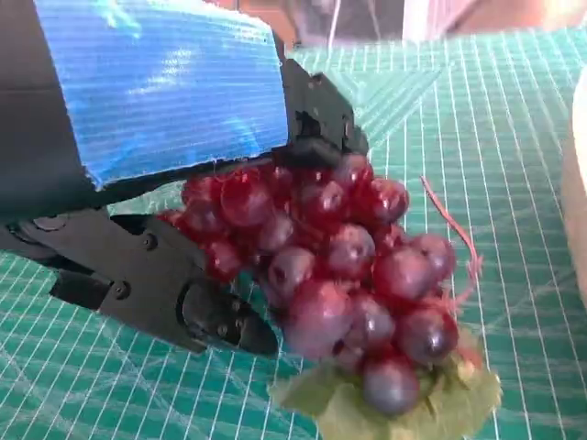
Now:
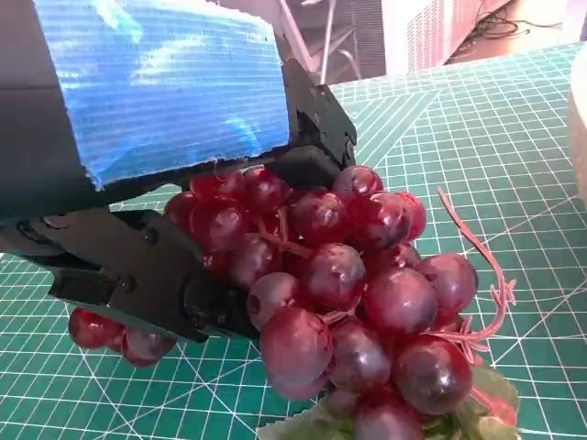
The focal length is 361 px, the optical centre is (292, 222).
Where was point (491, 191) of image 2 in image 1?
[484, 182]
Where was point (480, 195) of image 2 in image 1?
[473, 186]
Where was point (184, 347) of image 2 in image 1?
hidden
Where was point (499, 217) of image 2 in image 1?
[487, 210]
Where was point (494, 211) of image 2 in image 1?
[484, 203]
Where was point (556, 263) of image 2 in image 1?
[529, 260]
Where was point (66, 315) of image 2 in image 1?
hidden
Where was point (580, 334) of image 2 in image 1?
[536, 326]
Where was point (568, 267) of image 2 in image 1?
[539, 264]
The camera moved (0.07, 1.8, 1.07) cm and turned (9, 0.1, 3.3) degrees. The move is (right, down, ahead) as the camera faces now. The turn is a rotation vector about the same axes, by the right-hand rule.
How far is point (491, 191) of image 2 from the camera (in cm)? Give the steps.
Match in image 1: (484, 182)
Lens distortion: small
With the camera's turn undone = (484, 182) rotated by (-9, -0.1, -3.3) degrees = (481, 228)
Shift in y = 228 - 191 = 37 px
Pixels from centre = 228 - 222 = 6 px
Depth = (focal length * move down - pixels from centre * move ahead) / shift = (361 * 1.8 - 6 * 1.07) / 37 = (649.8 - 6.42) / 37 = 643.38 / 37 = 17.4 cm
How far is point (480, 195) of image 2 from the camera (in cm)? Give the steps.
Match in image 1: (473, 186)
Lens distortion: small
With the camera's turn undone = (473, 186) rotated by (-9, -0.1, -3.3) degrees = (470, 233)
Shift in y = 233 - 195 = 38 px
Pixels from centre = 233 - 222 = 11 px
Depth = (focal length * move down - pixels from centre * move ahead) / shift = (361 * 1.8 - 11 * 1.07) / 38 = (649.8 - 11.77) / 38 = 638.03 / 38 = 16.8 cm
